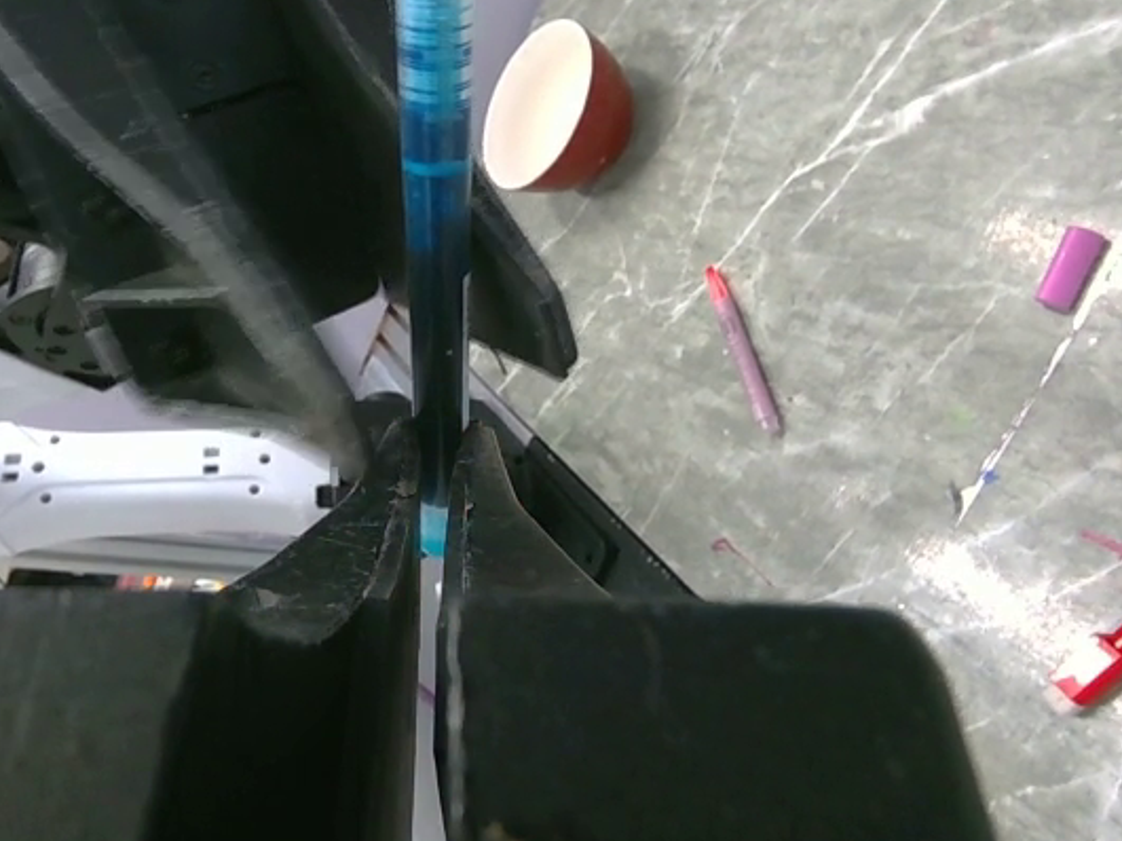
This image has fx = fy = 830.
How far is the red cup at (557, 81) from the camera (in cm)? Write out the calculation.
True span ≈ 11.5 cm
Opposite edges: (557, 20), (557, 189)
Apparent span = 189 - 20 = 169 px
Depth = focal length × true span / apparent span = 830 × 11.5 / 169 = 56.5 cm
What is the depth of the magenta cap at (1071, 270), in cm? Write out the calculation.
True span ≈ 3.3 cm
Opposite edges: (1052, 309), (1091, 230)
Apparent span = √((1091 - 1052)² + (309 - 230)²) = 88 px
Depth = focal length × true span / apparent span = 830 × 3.3 / 88 = 31.1 cm
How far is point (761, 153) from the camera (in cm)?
46.3
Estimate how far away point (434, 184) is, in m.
0.114
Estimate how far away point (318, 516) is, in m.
0.468
